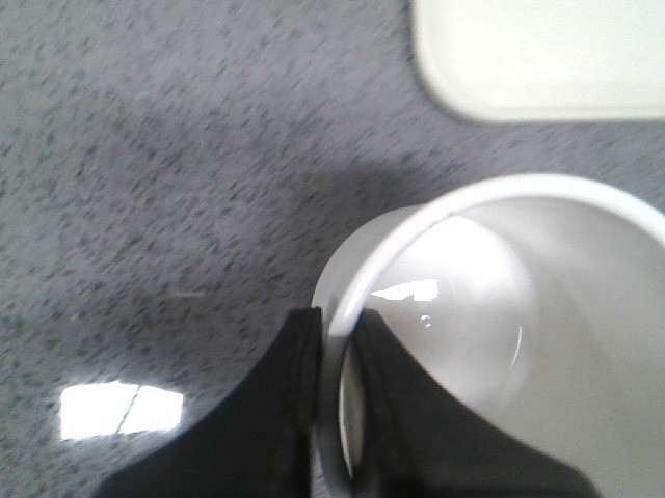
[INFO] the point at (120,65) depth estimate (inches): 8
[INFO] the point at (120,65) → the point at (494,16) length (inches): 6
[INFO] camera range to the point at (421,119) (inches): 9
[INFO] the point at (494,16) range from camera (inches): 9
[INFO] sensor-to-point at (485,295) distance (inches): 7
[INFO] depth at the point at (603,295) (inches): 6
